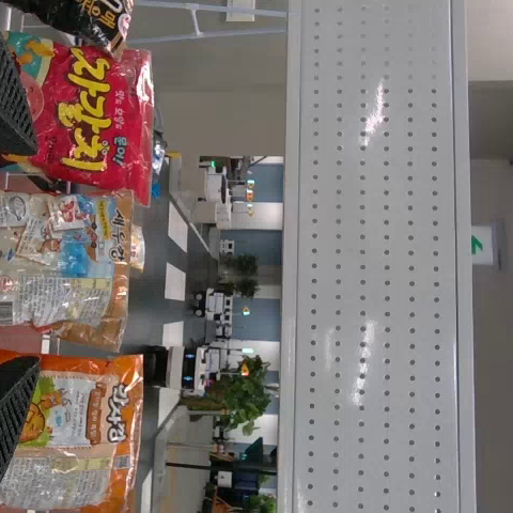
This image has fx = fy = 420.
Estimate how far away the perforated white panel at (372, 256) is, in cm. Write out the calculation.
Actual span ≈ 19.1 cm
Opposite edges: (283, 256), (470, 256)
Apparent span = 470 - 283 = 187 px
Distance = focal length · actual span / apparent span = 420 · 19.1 / 187 = 42.9 cm
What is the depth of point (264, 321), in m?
8.876
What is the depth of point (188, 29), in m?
1.770
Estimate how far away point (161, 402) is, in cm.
575.2
